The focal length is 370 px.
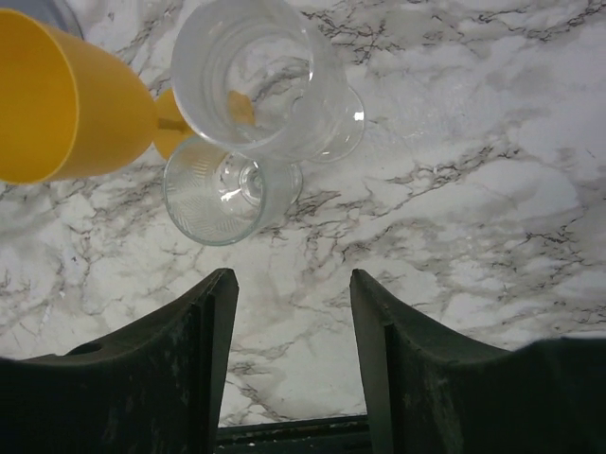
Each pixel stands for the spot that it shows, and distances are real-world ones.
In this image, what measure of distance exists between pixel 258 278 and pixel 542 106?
0.885ft

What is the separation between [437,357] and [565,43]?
300mm

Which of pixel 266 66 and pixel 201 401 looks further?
pixel 266 66

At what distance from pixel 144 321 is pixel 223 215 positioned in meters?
0.168

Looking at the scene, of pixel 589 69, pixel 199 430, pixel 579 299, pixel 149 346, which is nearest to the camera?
pixel 149 346

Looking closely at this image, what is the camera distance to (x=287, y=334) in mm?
351

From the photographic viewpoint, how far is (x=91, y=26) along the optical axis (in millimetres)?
341

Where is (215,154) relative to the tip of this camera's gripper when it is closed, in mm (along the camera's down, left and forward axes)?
(-71, 56, 103)

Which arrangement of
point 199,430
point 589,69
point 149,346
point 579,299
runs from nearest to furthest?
point 149,346
point 199,430
point 589,69
point 579,299

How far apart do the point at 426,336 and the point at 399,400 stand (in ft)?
0.051

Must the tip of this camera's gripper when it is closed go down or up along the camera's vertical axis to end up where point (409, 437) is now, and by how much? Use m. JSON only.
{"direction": "down", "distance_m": 0.020}

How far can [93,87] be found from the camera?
0.179m

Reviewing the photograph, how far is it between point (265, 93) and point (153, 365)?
0.284m

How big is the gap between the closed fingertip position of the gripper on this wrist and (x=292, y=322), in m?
0.210

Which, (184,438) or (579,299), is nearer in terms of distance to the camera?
(184,438)

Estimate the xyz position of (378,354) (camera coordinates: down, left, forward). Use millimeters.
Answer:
(30, -18, 90)

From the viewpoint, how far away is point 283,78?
0.311m

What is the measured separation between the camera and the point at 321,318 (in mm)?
340

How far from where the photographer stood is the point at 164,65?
13.08 inches

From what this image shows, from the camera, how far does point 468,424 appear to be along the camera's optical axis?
48mm

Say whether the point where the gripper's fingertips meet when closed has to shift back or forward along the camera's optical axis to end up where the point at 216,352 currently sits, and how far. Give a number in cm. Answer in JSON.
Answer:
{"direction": "back", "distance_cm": 3.4}

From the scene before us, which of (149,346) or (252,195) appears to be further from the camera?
(252,195)

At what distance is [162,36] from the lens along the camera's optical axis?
328 mm

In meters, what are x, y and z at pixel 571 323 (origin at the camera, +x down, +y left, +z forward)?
(0.075, -0.212, 0.292)

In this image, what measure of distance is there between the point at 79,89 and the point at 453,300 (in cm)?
29.6

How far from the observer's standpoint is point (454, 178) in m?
0.294

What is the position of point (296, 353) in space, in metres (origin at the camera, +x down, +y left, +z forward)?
(0.117, 0.009, 0.352)
